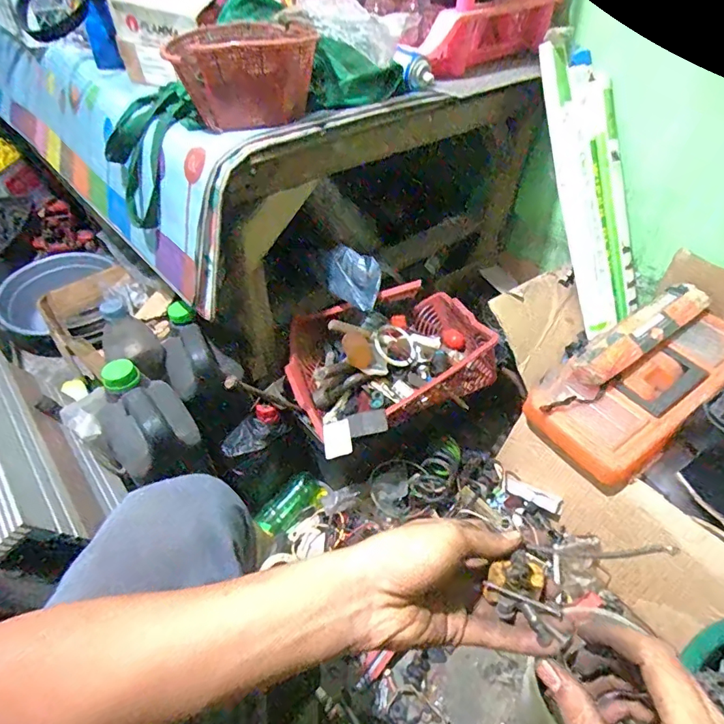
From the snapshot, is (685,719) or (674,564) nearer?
(685,719)

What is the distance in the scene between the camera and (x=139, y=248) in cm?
76.4

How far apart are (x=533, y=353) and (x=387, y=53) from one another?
1.758ft

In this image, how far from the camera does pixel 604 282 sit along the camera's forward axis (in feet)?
2.86

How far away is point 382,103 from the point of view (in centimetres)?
69.0

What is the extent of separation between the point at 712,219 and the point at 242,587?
0.96m

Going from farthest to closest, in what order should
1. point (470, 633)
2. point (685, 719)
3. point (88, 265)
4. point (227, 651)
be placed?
1. point (88, 265)
2. point (470, 633)
3. point (227, 651)
4. point (685, 719)

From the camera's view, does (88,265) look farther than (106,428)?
Yes

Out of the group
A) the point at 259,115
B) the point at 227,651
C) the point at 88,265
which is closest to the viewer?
the point at 227,651

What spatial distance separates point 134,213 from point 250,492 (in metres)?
0.49

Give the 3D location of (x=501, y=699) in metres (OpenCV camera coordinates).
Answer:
(0.198, 0.479, 0.670)

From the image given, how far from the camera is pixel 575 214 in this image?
854 millimetres

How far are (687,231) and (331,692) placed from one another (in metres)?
0.97

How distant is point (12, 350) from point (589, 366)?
4.231 ft

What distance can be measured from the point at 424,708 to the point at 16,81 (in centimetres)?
156.2

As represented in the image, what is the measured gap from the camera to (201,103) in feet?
2.01

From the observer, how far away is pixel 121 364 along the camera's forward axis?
2.286 feet

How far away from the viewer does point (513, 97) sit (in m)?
0.83

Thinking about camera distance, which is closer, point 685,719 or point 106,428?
point 685,719

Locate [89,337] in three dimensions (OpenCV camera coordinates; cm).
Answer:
(-52.9, -4.7, 91.8)

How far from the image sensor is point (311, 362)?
32.95 inches

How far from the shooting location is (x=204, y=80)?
1.919ft

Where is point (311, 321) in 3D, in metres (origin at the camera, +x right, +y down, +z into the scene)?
(-0.088, -0.070, 0.821)
